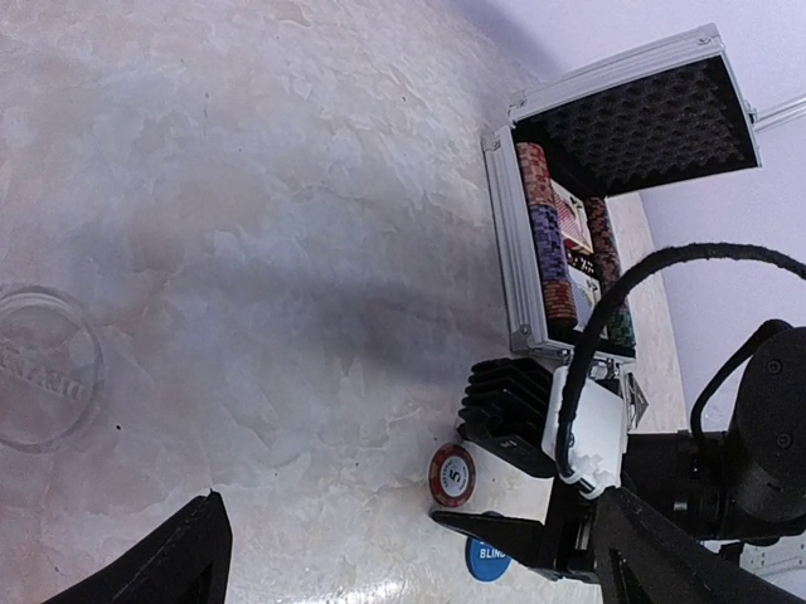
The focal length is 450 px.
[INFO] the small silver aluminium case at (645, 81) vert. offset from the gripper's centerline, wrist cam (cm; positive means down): -12.0
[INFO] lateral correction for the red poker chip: right
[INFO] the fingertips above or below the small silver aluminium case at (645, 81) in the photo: below
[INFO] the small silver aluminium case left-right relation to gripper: right
